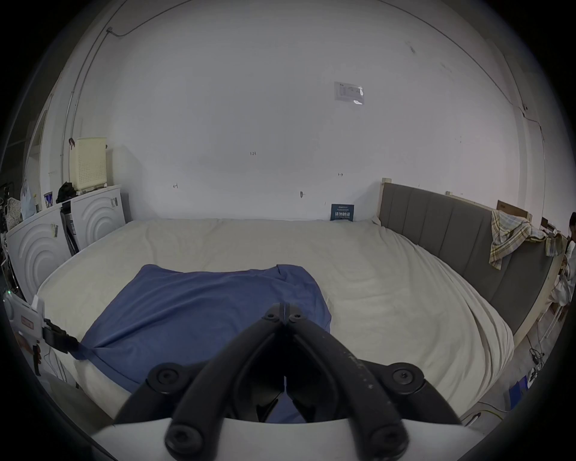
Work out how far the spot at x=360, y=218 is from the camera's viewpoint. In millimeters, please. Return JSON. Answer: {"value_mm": 1231}
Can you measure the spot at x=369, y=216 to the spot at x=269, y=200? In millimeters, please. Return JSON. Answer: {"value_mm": 773}
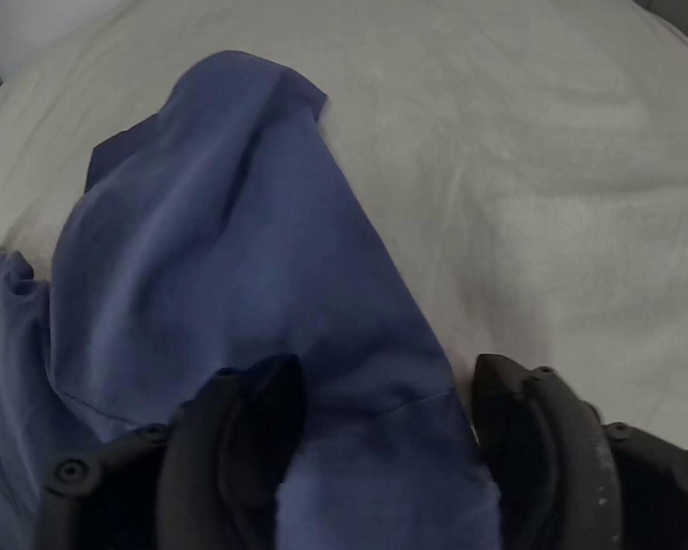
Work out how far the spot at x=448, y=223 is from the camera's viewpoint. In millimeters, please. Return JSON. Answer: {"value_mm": 109}
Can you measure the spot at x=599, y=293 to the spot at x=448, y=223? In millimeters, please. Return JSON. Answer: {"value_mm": 69}
